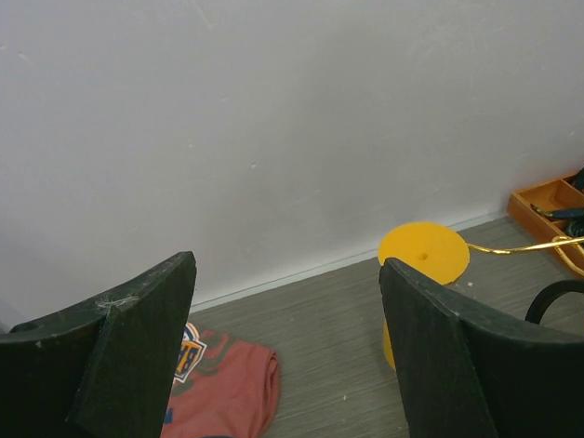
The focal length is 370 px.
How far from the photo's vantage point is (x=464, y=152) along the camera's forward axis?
567mm

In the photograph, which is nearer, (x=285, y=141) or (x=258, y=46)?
(x=258, y=46)

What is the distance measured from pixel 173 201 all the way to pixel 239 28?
0.245 m

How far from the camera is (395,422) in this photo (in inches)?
17.71

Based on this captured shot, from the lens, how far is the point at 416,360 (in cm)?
10.7

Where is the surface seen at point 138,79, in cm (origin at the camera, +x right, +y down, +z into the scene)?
(-17.1, -15.5, 40.3)

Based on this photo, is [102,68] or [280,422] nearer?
[102,68]

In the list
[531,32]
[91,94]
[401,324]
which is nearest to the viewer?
[401,324]

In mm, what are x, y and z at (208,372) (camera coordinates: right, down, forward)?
(-122, 224, 529)

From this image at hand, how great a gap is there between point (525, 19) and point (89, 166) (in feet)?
1.890

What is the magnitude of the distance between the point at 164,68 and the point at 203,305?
0.402m

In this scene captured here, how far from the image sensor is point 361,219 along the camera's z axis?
24.19 inches

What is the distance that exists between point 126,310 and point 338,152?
460mm

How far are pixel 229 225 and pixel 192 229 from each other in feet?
0.184

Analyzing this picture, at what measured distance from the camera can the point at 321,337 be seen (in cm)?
55.3

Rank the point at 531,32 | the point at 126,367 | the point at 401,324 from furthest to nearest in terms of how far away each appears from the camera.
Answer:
1. the point at 531,32
2. the point at 401,324
3. the point at 126,367

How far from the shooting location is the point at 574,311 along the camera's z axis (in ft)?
1.645

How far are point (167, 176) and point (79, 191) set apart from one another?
115 millimetres

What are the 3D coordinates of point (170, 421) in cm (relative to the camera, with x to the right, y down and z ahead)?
(-16.2, 27.1, 48.2)

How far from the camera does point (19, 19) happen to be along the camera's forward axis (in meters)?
0.347

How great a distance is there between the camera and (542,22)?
1.498 feet

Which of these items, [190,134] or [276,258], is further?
[276,258]

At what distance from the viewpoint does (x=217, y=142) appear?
47.2 cm
